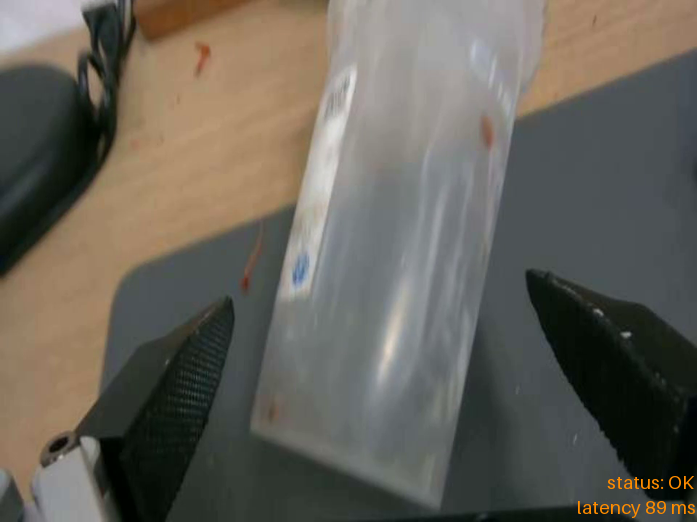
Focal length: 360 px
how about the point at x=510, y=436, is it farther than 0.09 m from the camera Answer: Yes
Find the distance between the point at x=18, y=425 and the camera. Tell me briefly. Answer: Looks like 0.183 m.
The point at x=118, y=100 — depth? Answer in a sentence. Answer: It's 0.291 m away.
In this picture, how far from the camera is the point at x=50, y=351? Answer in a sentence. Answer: The depth is 0.200 m.
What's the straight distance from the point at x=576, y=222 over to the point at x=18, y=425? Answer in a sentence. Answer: They're about 0.294 m apart.
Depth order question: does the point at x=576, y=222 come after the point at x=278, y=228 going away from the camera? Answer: No
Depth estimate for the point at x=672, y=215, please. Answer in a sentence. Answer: I'd estimate 0.159 m.
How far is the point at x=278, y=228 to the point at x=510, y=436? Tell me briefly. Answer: Around 0.139 m, point to point.
